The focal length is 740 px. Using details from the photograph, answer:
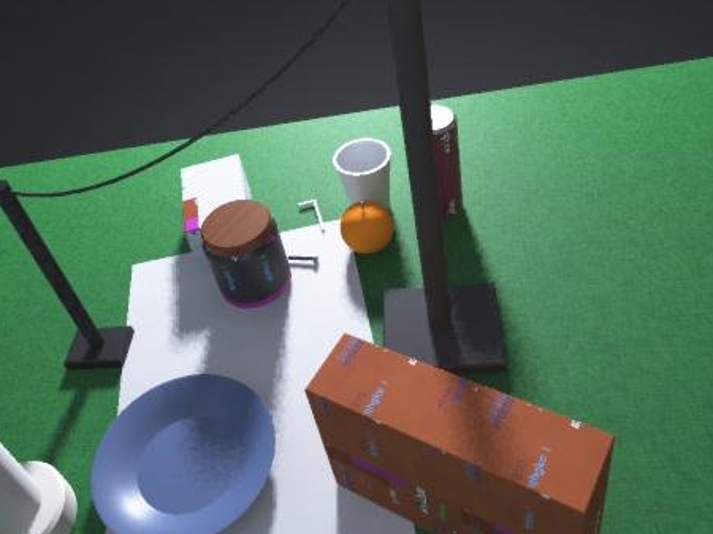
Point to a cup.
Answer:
(360, 162)

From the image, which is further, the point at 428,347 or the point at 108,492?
the point at 428,347

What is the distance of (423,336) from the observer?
0.76 metres

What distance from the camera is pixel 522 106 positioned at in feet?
3.37

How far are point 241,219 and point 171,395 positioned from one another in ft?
0.65

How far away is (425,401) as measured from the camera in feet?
1.80

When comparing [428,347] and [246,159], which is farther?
[246,159]

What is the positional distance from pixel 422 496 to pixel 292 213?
1.480 ft

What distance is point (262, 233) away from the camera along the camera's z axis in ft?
2.55

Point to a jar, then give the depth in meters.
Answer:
(246,254), 0.780 meters

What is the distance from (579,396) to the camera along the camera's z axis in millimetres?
709

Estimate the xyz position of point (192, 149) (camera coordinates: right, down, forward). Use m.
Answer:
(-0.245, -0.175, 1.080)

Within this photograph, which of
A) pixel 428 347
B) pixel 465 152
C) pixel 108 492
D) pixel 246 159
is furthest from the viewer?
pixel 246 159

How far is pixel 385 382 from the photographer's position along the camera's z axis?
0.56m

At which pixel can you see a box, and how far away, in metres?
(465, 461), 0.515 metres

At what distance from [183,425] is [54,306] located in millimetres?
275

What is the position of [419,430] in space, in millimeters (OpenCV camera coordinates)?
(43, 115, 534)

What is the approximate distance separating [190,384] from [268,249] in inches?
6.38

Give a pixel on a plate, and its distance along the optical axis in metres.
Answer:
(183,461), 0.711 metres

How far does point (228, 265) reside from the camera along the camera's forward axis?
0.78 meters

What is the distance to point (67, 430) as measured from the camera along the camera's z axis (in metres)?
0.76
